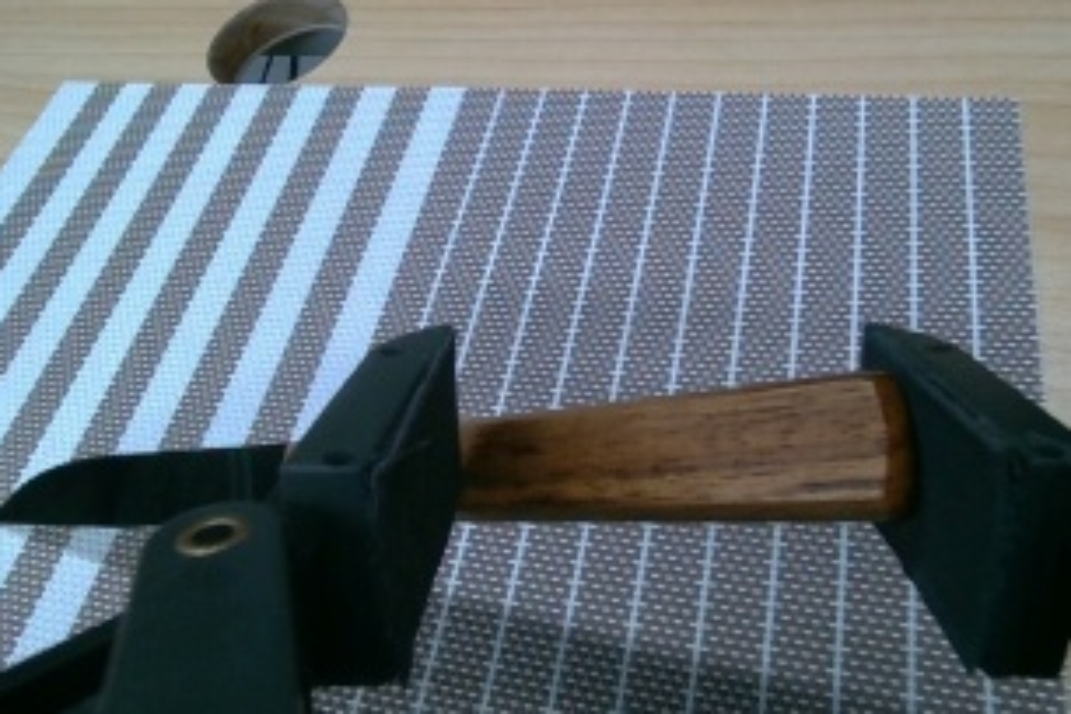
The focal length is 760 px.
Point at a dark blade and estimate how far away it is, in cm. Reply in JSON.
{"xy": [120, 491], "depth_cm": 16.4}
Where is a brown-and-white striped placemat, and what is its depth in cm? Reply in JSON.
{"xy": [656, 243], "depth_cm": 19.1}
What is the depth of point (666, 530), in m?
0.16
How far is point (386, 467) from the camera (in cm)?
7.1
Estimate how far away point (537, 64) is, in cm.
23.1
